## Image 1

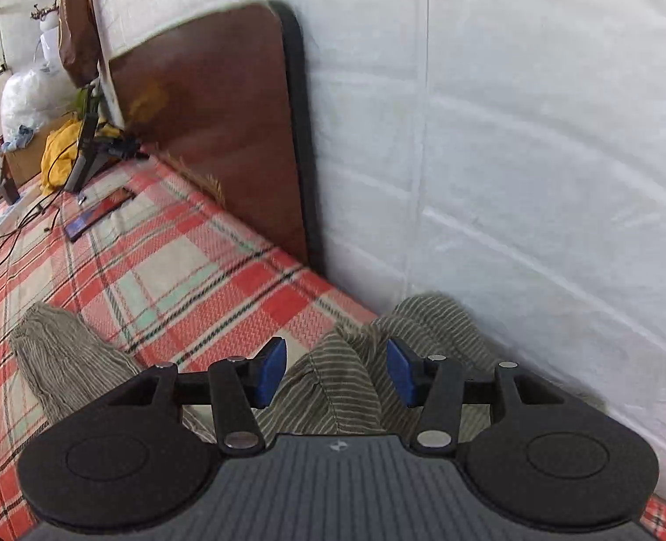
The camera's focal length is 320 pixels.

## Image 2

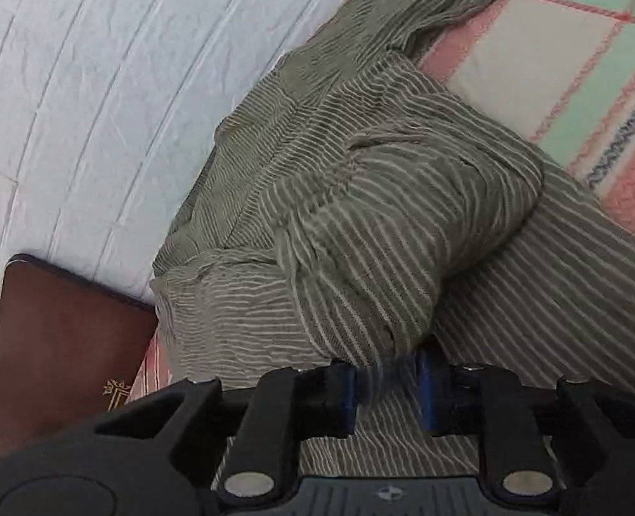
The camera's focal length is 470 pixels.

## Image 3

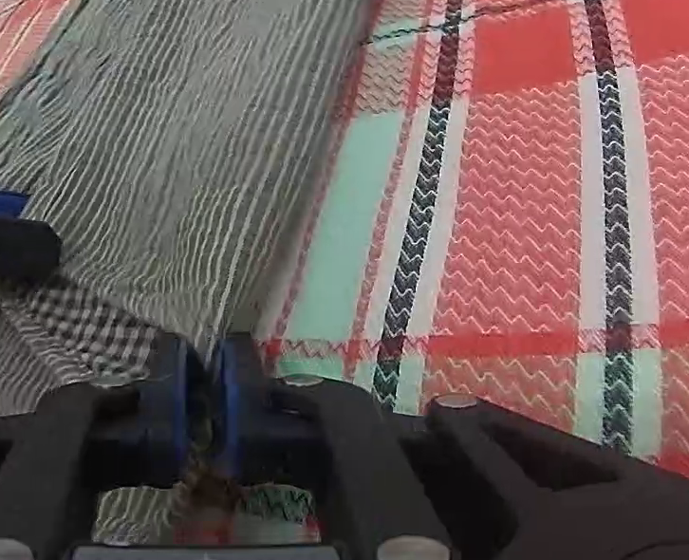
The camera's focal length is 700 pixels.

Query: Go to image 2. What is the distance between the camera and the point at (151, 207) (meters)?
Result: About 0.584 m.
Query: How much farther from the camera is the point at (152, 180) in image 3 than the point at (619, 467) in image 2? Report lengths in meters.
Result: 0.201 m.
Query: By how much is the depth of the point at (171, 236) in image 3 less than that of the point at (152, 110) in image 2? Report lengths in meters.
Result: 0.283 m.
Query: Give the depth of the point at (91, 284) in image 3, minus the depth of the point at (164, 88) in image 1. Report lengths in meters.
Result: -0.158 m.
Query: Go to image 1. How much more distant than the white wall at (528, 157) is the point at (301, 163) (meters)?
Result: About 0.117 m.
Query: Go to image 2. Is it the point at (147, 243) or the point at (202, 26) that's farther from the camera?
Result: The point at (147, 243).
